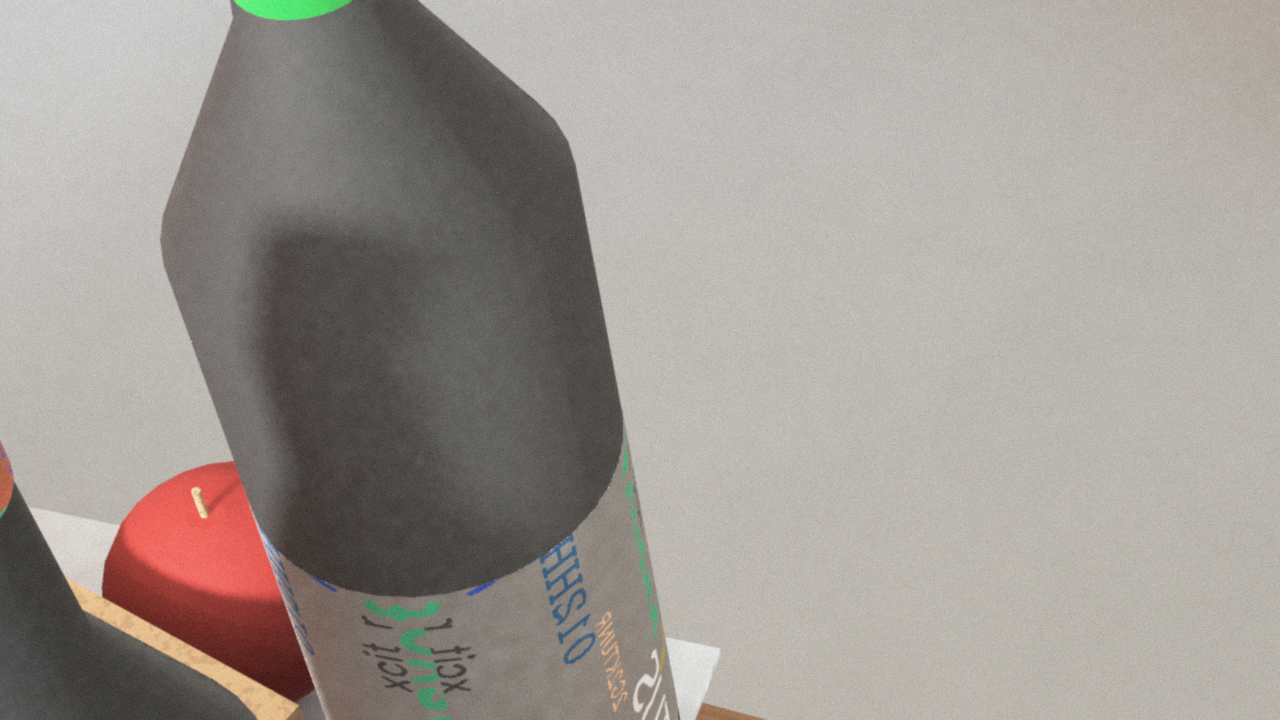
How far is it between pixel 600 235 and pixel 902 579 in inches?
13.78

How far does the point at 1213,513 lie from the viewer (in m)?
1.520

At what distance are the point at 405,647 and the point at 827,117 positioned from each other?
122.8 centimetres

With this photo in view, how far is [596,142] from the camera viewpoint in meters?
1.796

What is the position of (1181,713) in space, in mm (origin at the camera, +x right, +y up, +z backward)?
(293, -192, -1431)

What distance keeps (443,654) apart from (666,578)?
3.106 ft

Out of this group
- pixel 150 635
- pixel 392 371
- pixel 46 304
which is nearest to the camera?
pixel 392 371

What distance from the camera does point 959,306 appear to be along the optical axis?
165.3 centimetres

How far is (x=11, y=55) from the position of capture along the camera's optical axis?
6.349 feet

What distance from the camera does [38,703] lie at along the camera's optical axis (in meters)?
0.460

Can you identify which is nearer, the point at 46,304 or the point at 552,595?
the point at 552,595

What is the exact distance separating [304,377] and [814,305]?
1156 millimetres

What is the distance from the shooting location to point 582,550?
59.1 cm

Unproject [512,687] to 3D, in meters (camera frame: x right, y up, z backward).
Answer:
(-0.029, -0.075, -0.606)

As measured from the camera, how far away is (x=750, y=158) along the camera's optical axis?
1767mm

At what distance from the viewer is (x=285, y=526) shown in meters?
0.576

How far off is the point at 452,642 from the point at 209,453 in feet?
3.542

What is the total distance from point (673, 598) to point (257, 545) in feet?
2.712

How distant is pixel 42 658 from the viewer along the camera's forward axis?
456 mm

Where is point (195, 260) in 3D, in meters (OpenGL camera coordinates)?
(-0.089, 0.020, -0.531)

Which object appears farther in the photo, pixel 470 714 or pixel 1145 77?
pixel 1145 77

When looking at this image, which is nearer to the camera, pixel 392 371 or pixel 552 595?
pixel 392 371

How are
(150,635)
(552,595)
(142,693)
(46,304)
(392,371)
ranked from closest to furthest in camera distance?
(142,693) < (392,371) < (552,595) < (150,635) < (46,304)
